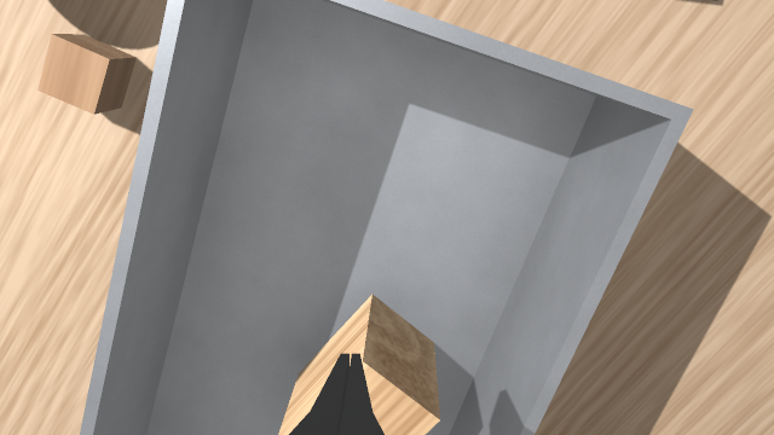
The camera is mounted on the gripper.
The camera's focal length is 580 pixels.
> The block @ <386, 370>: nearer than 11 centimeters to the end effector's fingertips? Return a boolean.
True
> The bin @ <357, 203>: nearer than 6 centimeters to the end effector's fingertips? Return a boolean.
False
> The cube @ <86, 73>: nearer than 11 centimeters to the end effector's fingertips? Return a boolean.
False
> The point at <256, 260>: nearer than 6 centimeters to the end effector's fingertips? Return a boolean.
False
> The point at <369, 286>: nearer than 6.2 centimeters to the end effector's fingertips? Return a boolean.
False
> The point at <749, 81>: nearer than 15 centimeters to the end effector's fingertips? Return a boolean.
False
